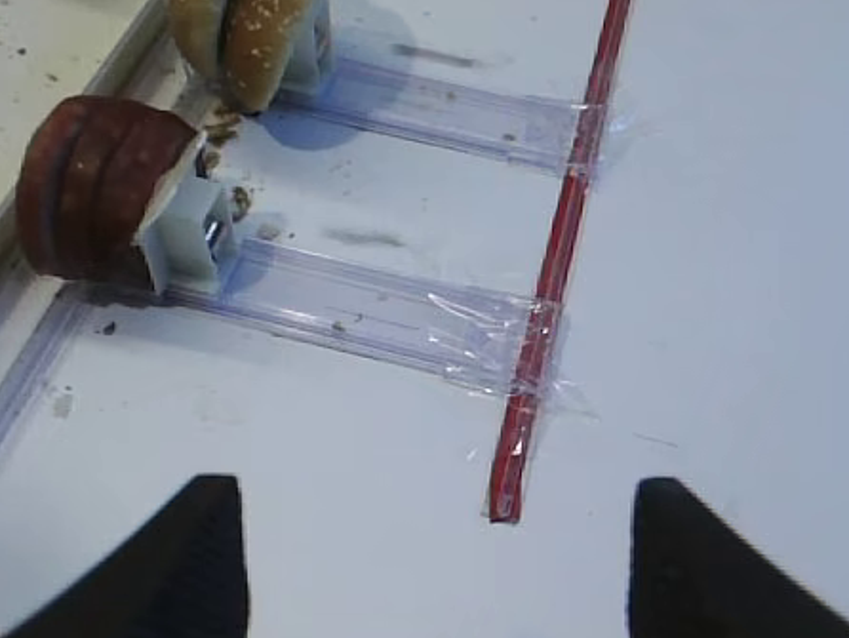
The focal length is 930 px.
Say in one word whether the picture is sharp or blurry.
Blurry
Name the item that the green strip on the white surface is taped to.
The strip is red, not green; clear plastic strips meet it.
What side-to-side motion aligns the claw with the point located at [99, 210] in inches? Return JSON. Use signs: + is right.
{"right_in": -4.0}
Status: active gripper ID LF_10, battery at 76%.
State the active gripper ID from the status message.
The active gripper ID is LF_10.
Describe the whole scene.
Two bread-like items, one dark brown and one golden with pale seeds, are held against pale plastic blocks at the upper left of a white surface. Clear plastic strips run from them to a narrow red strip, and crumbs and smudges are scattered around. Two dark gripper fingers show at the bottom corners.
